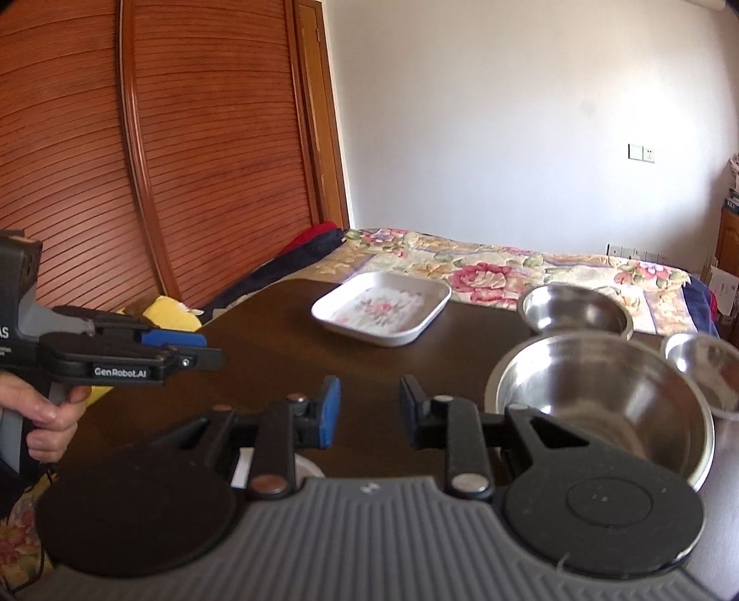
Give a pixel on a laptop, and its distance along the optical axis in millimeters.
I can't spot any laptop.

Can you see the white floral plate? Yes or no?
Yes

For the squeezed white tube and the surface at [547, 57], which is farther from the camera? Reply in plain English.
I can't answer that: there isn't a squeezed white tube in the photo.

